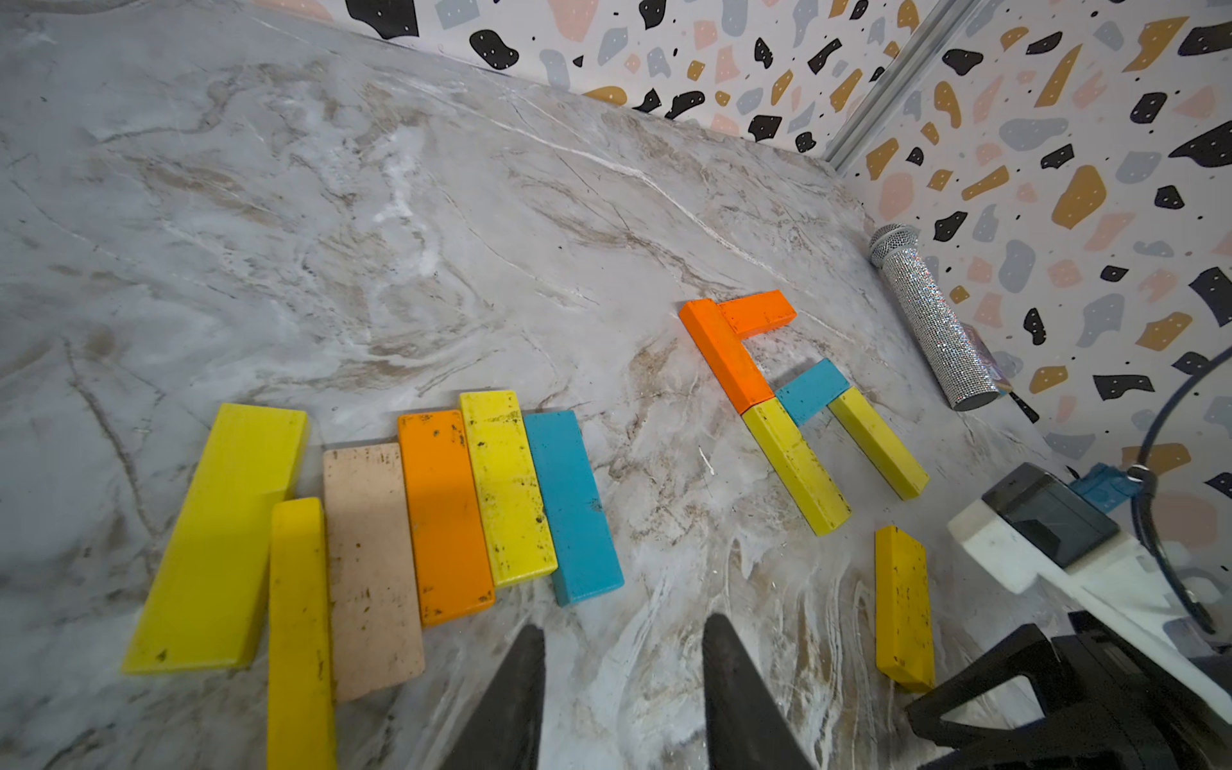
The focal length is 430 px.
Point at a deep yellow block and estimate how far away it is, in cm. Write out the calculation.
Pixel: (520, 547)
Endpoints: (488, 391), (527, 579)
Apparent span = √((527 − 488)² + (579 − 391)²) = 192 px
Physical span ≈ 8.8 cm
Distance = focal length × physical span ÷ apparent span = 430 × 8.8 ÷ 192 = 19.7 cm
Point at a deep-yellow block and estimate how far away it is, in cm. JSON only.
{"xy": [905, 613], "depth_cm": 26.5}
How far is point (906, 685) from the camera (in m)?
0.251
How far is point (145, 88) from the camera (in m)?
0.249
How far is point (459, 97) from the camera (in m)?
0.368
